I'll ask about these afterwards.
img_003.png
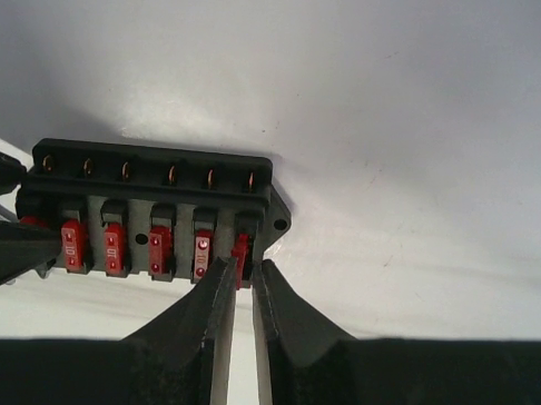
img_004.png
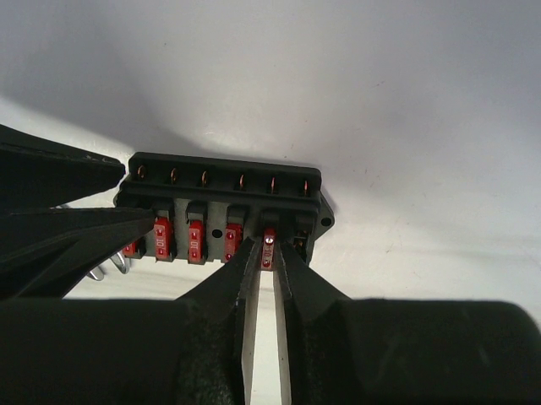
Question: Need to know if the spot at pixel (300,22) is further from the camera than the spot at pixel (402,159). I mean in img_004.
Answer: No

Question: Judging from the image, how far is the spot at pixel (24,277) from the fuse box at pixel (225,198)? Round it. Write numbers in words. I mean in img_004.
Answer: Eight centimetres

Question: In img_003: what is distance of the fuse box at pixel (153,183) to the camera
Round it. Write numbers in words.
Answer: Sixteen centimetres

